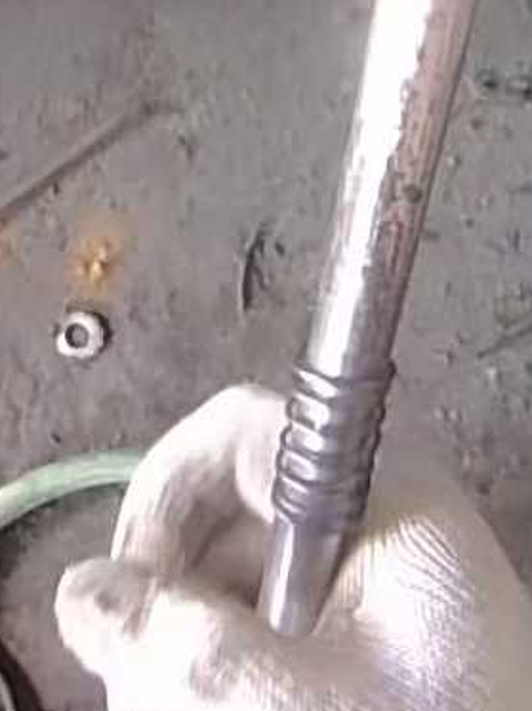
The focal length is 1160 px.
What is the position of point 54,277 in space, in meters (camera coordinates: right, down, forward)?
(-0.101, -0.037, 0.549)

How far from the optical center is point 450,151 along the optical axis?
0.557 m

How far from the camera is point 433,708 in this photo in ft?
0.735

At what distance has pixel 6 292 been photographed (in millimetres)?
549

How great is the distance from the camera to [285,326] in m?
0.553

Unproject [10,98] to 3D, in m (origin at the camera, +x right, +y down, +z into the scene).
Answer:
(-0.123, -0.123, 0.557)

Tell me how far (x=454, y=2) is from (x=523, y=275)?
385mm

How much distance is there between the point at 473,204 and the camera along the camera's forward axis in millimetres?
559

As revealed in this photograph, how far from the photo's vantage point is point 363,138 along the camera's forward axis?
0.641 ft

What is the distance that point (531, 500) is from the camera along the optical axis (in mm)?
548

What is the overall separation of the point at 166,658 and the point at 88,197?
0.367 metres

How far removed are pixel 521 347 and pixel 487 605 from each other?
32.6 cm

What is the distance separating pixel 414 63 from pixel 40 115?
39.8 centimetres

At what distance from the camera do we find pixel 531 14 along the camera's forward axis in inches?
22.19

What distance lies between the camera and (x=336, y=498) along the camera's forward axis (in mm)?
236

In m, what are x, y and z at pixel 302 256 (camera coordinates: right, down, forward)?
(0.016, -0.046, 0.552)

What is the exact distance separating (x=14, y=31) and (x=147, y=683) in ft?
1.368
